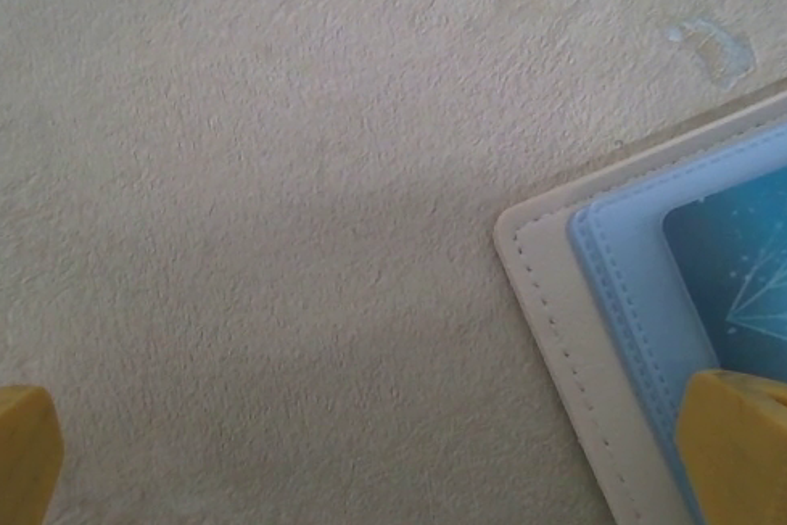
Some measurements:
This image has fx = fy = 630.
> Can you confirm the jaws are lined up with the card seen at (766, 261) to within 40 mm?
nope
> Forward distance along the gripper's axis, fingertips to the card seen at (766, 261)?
Roughly 1.2 cm ahead of the tips.
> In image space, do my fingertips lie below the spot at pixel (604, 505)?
Nope.
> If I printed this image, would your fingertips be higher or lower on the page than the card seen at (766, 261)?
In the image, the fingertips appear lower than the card seen at (766, 261).
